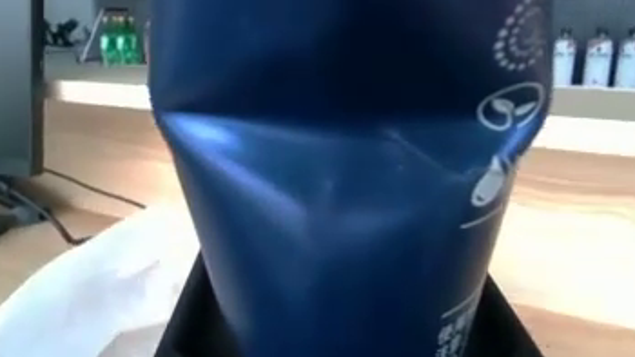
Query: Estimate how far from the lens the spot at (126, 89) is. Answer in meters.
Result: It's roughly 0.475 meters from the lens.
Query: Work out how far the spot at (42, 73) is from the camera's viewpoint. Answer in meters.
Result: 0.489 meters or so.
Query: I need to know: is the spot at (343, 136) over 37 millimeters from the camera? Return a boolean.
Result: true
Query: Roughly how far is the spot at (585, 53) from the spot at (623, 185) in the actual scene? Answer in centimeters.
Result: 140.3 centimeters or so.
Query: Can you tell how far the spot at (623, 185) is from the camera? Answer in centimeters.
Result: Around 43.4 centimeters.
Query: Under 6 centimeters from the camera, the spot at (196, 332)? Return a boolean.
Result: false
